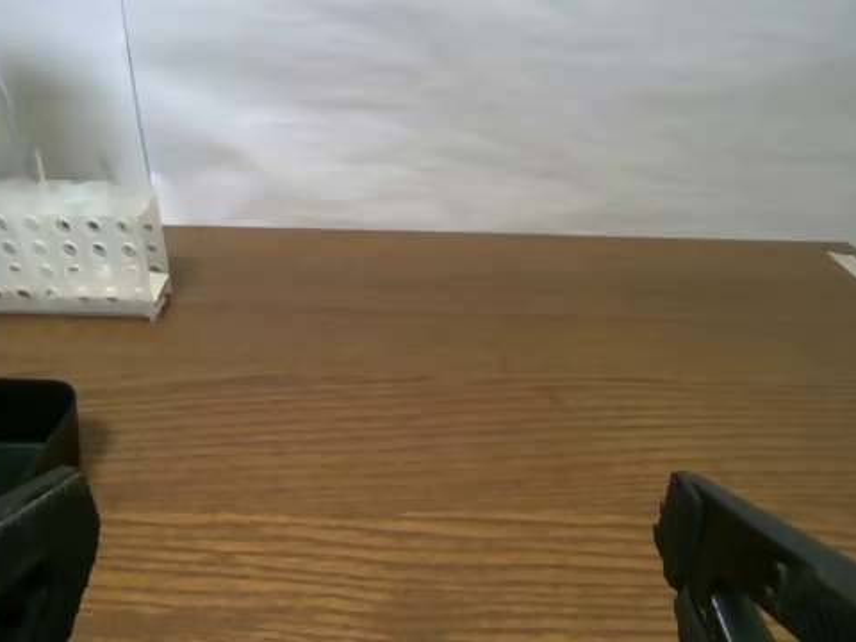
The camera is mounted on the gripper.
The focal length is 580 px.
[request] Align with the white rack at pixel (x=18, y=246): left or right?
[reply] Pretty sure it's left.
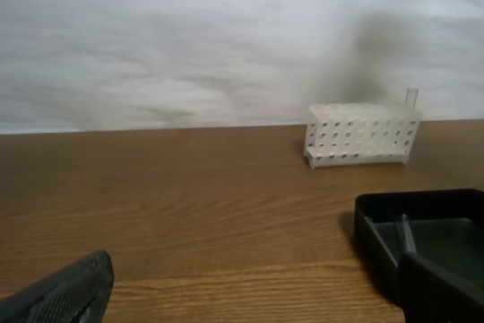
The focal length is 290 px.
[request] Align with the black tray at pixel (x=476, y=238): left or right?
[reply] Pretty sure it's right.
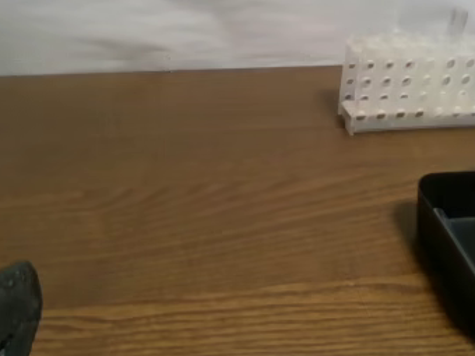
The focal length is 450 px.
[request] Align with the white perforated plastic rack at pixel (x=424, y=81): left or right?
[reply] Pretty sure it's right.
